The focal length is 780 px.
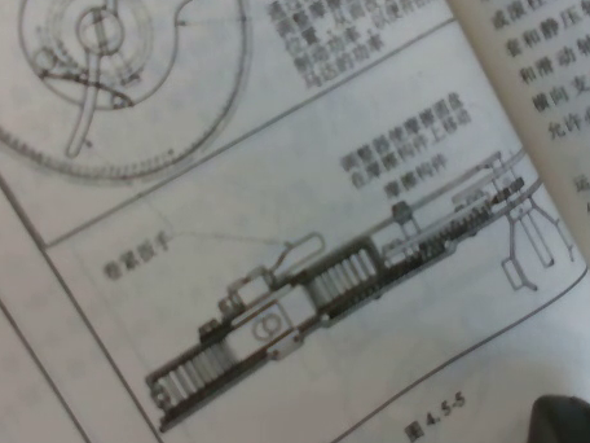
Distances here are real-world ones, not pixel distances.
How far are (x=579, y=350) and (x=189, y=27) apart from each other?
0.073 metres

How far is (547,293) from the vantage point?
0.378 feet

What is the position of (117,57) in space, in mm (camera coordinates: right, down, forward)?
(-22, -21, 99)

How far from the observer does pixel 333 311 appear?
103mm

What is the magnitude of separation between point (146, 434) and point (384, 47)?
6.0 centimetres

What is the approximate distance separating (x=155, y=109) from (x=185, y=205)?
1.3cm

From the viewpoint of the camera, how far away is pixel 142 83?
0.099m

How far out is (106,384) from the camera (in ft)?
0.308

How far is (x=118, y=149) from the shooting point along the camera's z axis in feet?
0.319

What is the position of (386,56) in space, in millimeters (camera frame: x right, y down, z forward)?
(12, -23, 109)

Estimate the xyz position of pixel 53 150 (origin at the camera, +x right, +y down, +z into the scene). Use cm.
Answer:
(-3.0, -0.9, 9.6)

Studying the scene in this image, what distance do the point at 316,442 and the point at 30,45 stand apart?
61 mm

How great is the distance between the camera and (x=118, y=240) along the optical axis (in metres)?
0.096

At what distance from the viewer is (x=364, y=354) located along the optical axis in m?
0.104

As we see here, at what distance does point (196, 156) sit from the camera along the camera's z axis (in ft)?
0.325

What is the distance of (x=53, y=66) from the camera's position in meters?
0.097
